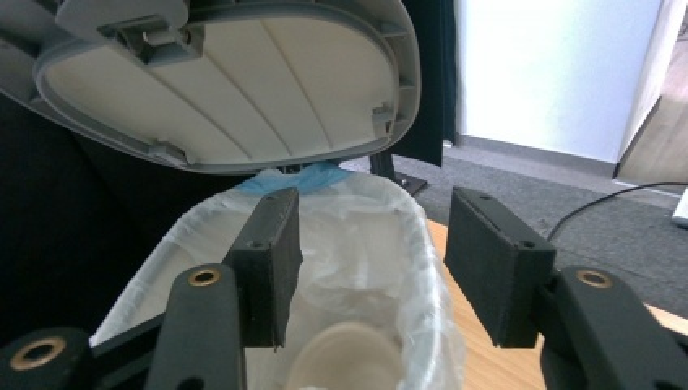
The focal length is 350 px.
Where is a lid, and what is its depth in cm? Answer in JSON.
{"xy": [221, 86], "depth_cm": 18.3}
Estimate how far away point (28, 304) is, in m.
0.874
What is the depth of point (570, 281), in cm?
6.4
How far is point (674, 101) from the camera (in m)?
1.924
